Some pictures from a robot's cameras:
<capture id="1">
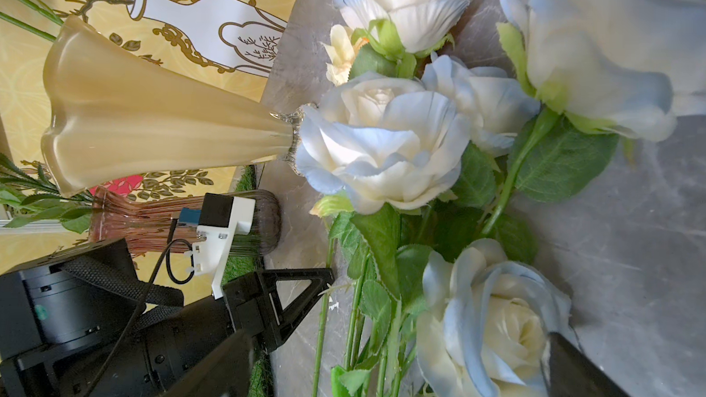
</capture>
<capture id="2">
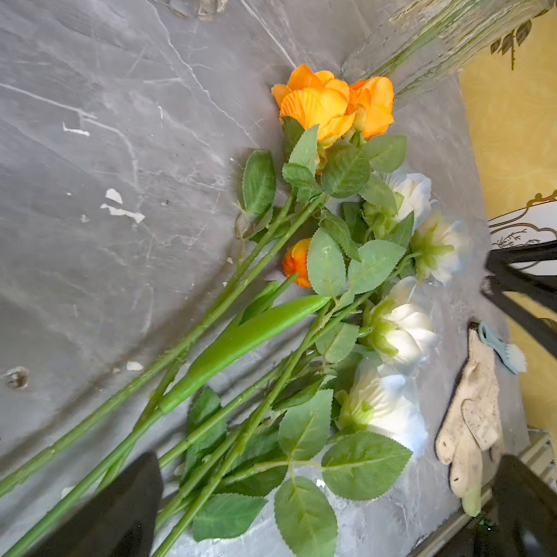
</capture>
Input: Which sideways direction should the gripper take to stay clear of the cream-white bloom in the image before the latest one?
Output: left
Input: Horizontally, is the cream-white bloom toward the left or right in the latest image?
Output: right
